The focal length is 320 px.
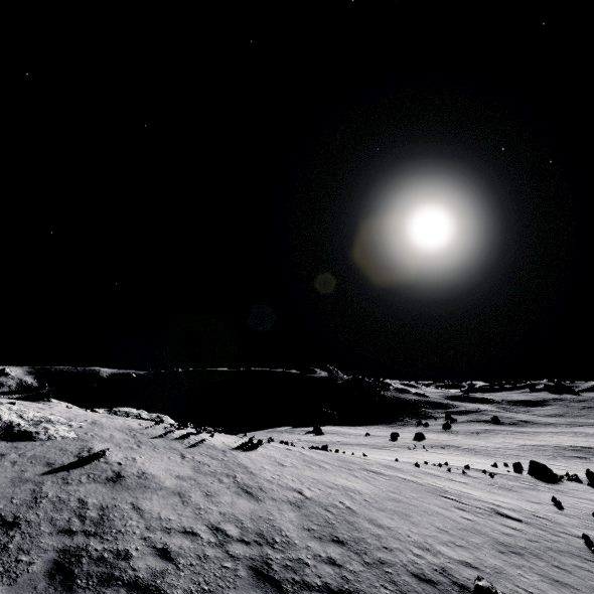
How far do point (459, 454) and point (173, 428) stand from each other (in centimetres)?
3376

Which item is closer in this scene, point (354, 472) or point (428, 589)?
point (428, 589)

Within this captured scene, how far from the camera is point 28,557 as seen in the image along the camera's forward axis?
665 cm

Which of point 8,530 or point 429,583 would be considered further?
point 429,583

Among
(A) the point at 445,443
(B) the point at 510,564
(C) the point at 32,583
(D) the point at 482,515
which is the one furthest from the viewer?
(A) the point at 445,443

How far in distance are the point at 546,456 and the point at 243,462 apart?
42.8 m

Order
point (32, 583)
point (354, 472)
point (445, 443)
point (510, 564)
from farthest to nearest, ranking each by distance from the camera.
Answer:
point (445, 443) > point (354, 472) > point (510, 564) > point (32, 583)

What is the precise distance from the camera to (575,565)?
1005 centimetres

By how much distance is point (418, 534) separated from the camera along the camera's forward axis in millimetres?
10439

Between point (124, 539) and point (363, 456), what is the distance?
21015mm

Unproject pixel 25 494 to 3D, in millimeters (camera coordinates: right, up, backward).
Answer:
(-7405, -5454, -8774)

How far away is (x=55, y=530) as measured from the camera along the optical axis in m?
7.59

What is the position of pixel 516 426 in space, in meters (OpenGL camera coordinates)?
(49.66, -29.62, -72.25)

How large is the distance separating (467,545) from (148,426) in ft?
50.6

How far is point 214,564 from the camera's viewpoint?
24.2 ft

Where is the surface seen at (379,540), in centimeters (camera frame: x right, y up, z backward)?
(248, -741, -967)

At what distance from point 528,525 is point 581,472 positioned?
25.5 meters

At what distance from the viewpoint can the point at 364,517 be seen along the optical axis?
10.9m

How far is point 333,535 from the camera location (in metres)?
9.53

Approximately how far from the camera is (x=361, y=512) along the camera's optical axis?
37.0 ft

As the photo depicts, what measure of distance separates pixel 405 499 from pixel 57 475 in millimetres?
12754

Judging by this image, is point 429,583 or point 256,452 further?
point 256,452

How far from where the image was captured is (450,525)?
11.5m
